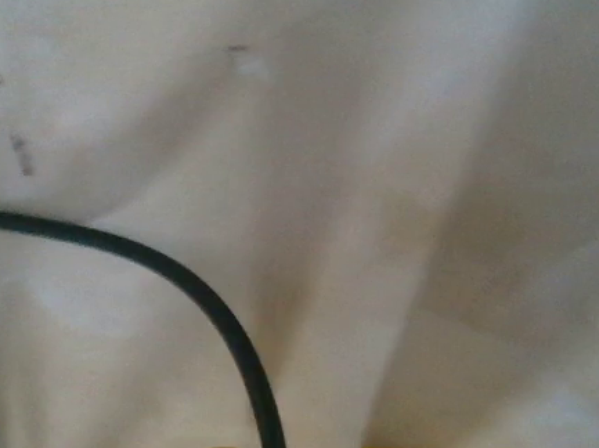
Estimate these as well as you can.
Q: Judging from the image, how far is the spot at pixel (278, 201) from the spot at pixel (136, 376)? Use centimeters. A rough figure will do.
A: approx. 4 centimeters
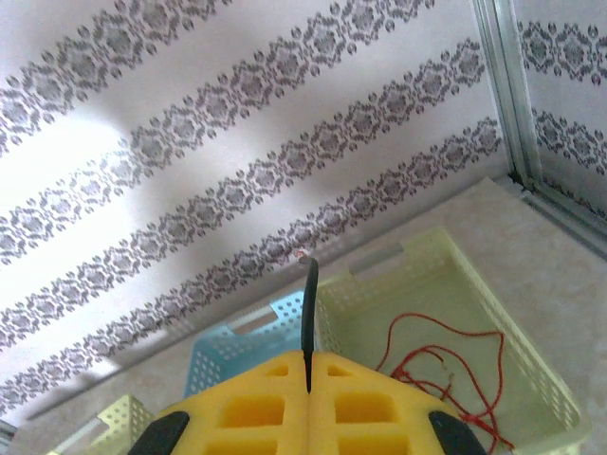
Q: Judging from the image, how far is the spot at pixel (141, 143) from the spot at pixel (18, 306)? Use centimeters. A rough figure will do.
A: approx. 40 centimeters
